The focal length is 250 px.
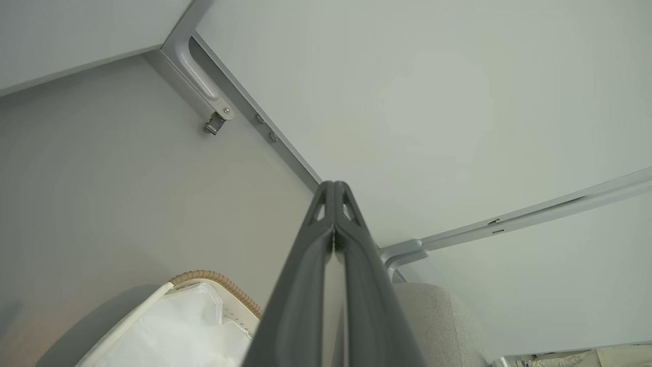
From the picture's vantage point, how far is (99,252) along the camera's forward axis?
37.7 centimetres

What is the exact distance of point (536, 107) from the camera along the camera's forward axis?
559mm

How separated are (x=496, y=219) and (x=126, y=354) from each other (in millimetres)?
934

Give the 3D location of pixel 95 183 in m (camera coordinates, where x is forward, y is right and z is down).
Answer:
(0.408, -0.392, 0.015)

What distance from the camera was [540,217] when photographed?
2.412 ft

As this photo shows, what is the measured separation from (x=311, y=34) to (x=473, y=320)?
2.670ft

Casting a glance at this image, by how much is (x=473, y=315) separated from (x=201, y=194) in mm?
758

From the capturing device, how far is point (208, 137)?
2.054 ft

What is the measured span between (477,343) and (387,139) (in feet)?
1.79

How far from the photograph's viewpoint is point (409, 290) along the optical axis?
2.222 feet

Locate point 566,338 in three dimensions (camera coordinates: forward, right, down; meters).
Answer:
(1.061, 1.097, 0.747)

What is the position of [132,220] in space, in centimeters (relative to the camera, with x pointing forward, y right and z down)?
(43.0, -34.4, 8.1)

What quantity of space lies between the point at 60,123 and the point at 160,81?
23.3 centimetres

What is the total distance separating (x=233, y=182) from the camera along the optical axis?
2.078ft

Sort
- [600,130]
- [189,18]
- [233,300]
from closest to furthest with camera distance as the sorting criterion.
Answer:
[233,300] < [189,18] < [600,130]

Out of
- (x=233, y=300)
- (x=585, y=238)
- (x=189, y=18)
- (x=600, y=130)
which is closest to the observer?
(x=233, y=300)

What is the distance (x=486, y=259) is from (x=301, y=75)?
2.906 feet

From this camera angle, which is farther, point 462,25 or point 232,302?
point 462,25

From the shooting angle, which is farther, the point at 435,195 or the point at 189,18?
the point at 435,195

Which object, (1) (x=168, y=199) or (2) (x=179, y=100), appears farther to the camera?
(2) (x=179, y=100)

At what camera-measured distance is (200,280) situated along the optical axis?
34.7cm

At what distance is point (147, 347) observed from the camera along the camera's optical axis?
1.087 ft

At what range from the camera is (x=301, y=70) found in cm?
62.4
